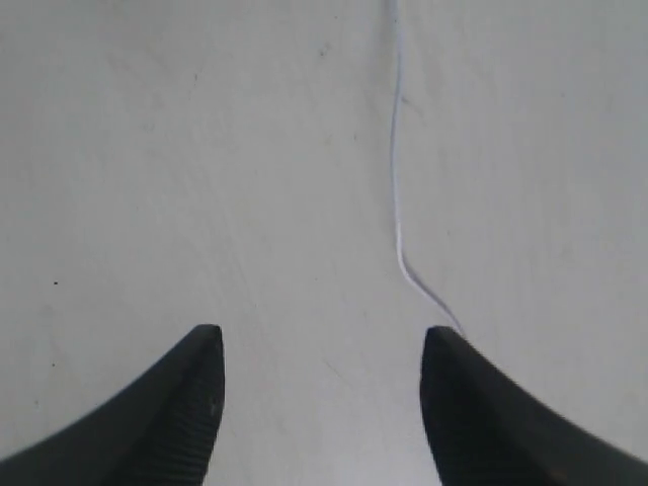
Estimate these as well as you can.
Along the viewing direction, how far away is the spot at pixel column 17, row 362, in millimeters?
194 millimeters.
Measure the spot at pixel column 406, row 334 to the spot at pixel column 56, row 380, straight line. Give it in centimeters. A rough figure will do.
14 centimeters.
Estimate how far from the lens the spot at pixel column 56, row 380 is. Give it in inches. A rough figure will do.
8 inches.
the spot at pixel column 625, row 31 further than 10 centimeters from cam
Yes.
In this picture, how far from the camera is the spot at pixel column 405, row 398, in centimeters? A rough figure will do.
20 centimeters.
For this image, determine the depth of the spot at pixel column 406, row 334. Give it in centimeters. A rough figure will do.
20 centimeters.
